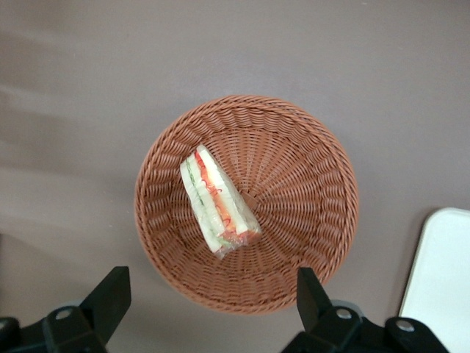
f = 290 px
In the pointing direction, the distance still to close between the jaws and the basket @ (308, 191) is 25 centimeters.
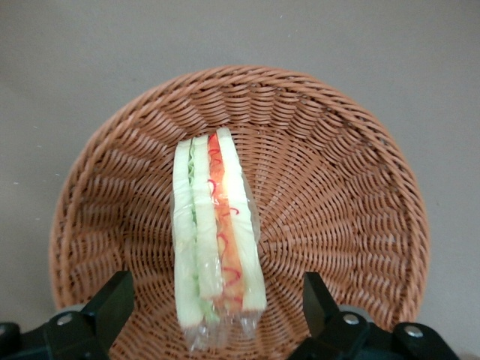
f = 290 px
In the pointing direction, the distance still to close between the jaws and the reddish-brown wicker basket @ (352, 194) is 11 centimeters.
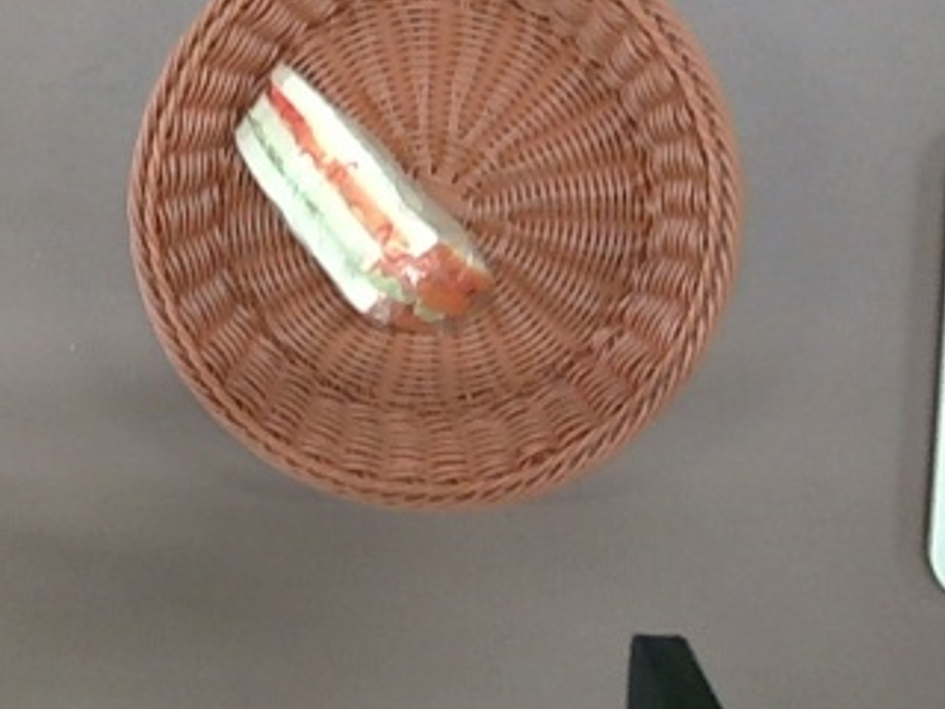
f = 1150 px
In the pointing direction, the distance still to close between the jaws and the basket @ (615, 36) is 41 centimeters.
